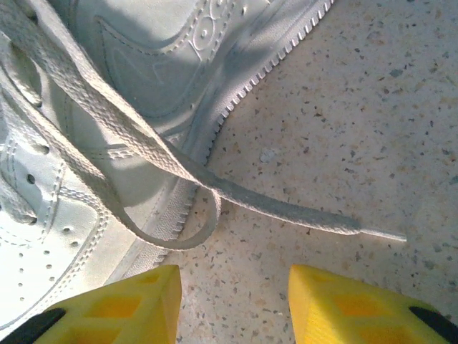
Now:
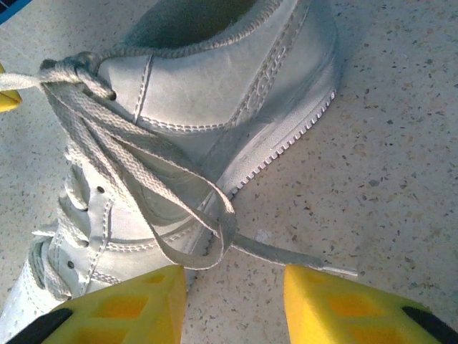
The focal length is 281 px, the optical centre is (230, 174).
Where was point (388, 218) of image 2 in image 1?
[418, 110]
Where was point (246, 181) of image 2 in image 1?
[243, 97]
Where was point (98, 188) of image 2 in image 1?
[51, 76]
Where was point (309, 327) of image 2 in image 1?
on the gripper
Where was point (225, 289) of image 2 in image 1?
[231, 220]
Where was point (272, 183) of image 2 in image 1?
[273, 95]
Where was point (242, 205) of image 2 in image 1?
[241, 124]
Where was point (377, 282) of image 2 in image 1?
[410, 182]
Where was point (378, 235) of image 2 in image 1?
[406, 130]
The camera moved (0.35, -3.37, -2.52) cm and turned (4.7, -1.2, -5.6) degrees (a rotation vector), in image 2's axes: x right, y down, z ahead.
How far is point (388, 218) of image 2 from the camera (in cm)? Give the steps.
In image 1: (418, 110)
Lens distortion: small
Corrected for the turn = (418, 110) rotated by (-4.7, 1.2, 5.6) degrees = (428, 152)
Shift in y = 152 − 218 = -66 px
Pixels from centre = 152 − 174 = -22 px
Depth = (focal length × move down − pixels from centre × move ahead) / shift = (281 × (-3.37) − (-22) × (-2.52)) / (-66) = (-946.97 − 55.44) / (-66) = -1002.41 / (-66) = 15.2 cm
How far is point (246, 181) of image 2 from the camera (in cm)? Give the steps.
In image 1: (243, 97)
Lens distortion: small
Corrected for the turn = (243, 97) rotated by (-4.7, 1.2, 5.6) degrees = (255, 123)
Shift in y = 123 − 181 = -58 px
Pixels from centre = 123 − 174 = -51 px
Depth = (focal length × move down − pixels from centre × move ahead) / shift = (281 × (-3.37) − (-51) × (-2.52)) / (-58) = (-946.97 − 128.52) / (-58) = -1075.49 / (-58) = 18.5 cm
